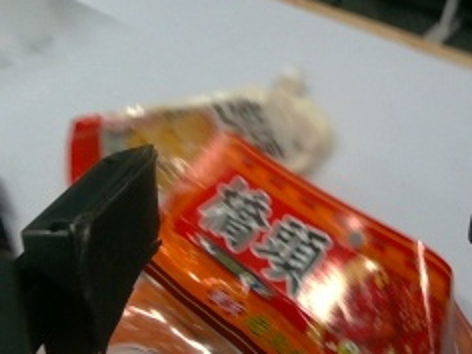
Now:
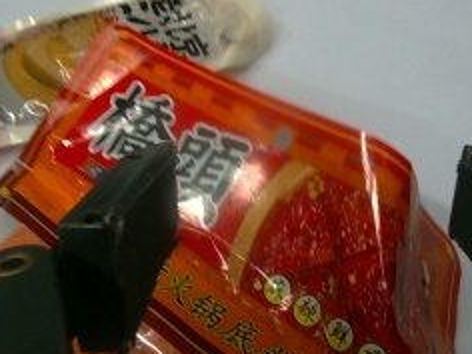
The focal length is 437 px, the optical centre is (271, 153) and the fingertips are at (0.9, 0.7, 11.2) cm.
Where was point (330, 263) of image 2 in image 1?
[391, 337]
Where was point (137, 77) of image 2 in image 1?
[239, 173]
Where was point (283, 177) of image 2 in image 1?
[355, 267]
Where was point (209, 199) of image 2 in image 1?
[296, 277]
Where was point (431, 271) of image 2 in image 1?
[459, 350]
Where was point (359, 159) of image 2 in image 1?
[416, 262]
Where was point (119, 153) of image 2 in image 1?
[224, 231]
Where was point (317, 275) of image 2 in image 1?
[380, 344]
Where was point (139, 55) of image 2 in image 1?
[241, 156]
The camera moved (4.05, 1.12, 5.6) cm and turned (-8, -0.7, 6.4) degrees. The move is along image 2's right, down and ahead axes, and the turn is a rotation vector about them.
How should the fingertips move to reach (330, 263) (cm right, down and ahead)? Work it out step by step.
Match in image 1: (391, 337)
Lens distortion: small
Corrected for the turn = (391, 337) rotated by (8, 0.7, -6.4) degrees = (407, 255)
Parallax in x = 407 - 330 = 77 px
Pixels from centre = 407 - 271 = 136 px
Depth = (focal length * move right - pixels from centre * move ahead) / parallax = (437 * 4.05 - 136 * 5.6) / 77 = (1769.85 - 761.6) / 77 = 1008.25 / 77 = 13.1 cm
Right of the camera = (x - centre x) * depth / focal length = (330 - 271) * 13.1 / 437 = 1.8 cm
Down from the camera = (y - centre y) * depth / focal length = (263 - 153) * 13.1 / 437 = 3.3 cm
From the fingertips = (right, down, depth) - fingertips = (1.8, 3.3, 13.1) - (0.9, 0.7, 11.2) = (0.9, 2.6, 1.9) cm
Between the fingers? no
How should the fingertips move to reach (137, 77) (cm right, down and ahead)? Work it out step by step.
Match in image 1: (239, 173)
Lens distortion: small
Corrected for the turn = (239, 173) rotated by (8, 0.7, -6.4) degrees = (243, 115)
Parallax in x = 243 - 137 = 106 px
Pixels from centre = 243 - 271 = -28 px
Depth = (focal length * move right - pixels from centre * move ahead) / parallax = (437 * 4.05 - (-28) * 5.6) / 106 = (1769.85 - (-156.8)) / 106 = 1926.65 / 106 = 18.2 cm
Right of the camera = (x - centre x) * depth / focal length = (137 - 271) * 18.2 / 437 = -5.6 cm
Down from the camera = (y - centre y) * depth / focal length = (77 - 153) * 18.2 / 437 = -3.2 cm
From the fingertips = (right, down, depth) - fingertips = (-5.6, -3.2, 18.2) - (0.9, 0.7, 11.2) = (-6.5, -3.9, 7.0) cm
Between the fingers? no
